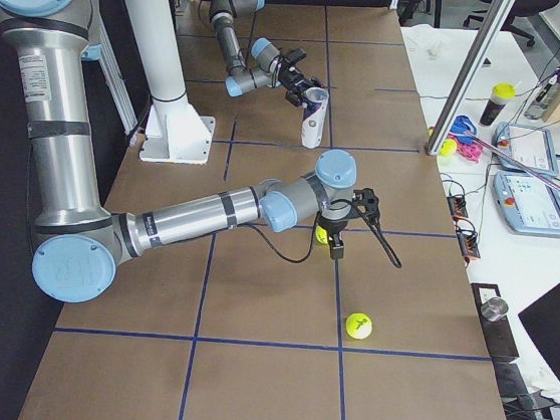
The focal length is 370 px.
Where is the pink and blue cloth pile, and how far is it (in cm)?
(464, 130), 164.9 cm
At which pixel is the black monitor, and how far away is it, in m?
(558, 320), 0.878 m
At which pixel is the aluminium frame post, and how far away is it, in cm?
(496, 16), 102.0 cm
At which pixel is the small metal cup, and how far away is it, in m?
(493, 309), 1.074 m
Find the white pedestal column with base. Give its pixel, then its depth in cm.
(175, 133), 137.2 cm
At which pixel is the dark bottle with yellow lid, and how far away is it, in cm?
(501, 92), 156.0 cm
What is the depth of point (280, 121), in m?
1.556
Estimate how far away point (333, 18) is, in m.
2.066
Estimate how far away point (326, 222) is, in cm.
82.0
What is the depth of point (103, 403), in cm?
92.9
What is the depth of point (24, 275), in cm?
103.0
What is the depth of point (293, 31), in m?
1.977
